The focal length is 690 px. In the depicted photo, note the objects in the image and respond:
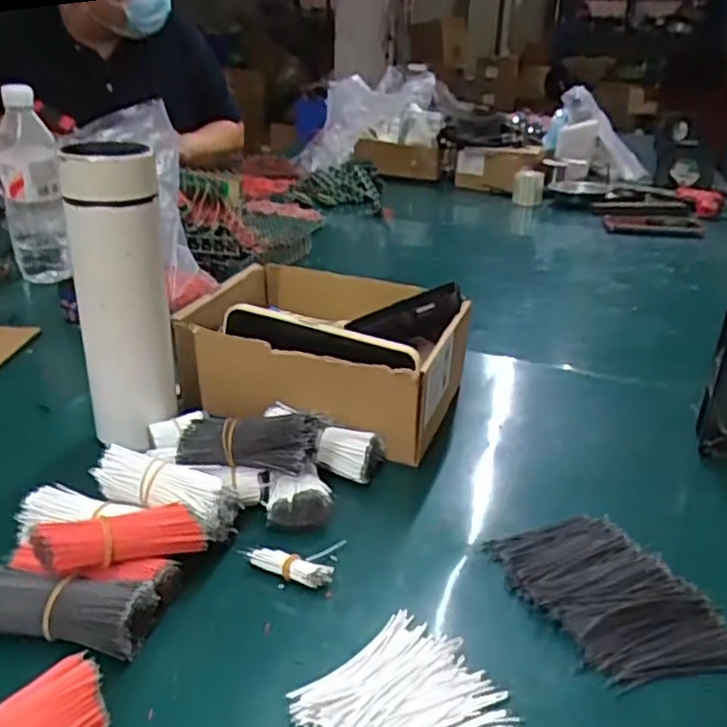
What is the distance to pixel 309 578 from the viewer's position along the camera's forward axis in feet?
1.34

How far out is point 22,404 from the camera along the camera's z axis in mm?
578

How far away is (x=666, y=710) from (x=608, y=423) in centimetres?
28.8

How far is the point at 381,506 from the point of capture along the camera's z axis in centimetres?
49.0

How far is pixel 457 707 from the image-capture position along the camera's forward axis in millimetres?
343

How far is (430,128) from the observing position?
1471mm

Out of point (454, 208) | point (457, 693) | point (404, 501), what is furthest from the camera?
point (454, 208)

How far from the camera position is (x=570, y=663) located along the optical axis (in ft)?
1.22

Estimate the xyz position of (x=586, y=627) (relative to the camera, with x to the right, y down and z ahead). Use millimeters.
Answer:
(124, 147, 386)

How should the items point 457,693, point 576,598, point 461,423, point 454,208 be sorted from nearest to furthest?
point 457,693 < point 576,598 < point 461,423 < point 454,208

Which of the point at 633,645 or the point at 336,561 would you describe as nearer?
the point at 633,645

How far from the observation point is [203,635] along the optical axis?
0.38 m

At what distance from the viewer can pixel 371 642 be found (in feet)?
1.23

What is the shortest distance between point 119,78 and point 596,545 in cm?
114.7

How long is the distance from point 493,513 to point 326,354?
0.16 m

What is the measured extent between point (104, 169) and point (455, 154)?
1.22 metres

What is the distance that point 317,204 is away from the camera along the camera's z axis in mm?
1284

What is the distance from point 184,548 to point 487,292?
60.3 cm

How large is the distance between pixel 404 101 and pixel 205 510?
150.4 centimetres

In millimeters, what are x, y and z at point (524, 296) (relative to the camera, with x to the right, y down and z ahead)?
(211, -88, 909)

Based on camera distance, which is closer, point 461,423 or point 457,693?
point 457,693

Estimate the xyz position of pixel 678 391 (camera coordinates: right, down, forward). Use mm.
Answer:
(295, 27, 651)

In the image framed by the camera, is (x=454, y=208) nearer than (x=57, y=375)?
No
